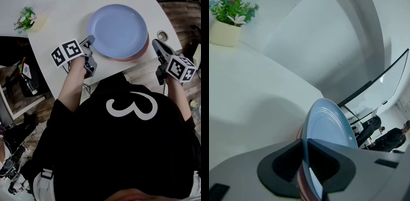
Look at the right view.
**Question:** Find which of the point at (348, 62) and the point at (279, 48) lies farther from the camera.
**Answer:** The point at (348, 62).

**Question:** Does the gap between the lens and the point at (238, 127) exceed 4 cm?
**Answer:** Yes.

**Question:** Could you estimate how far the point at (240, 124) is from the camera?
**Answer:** Approximately 10.7 cm.

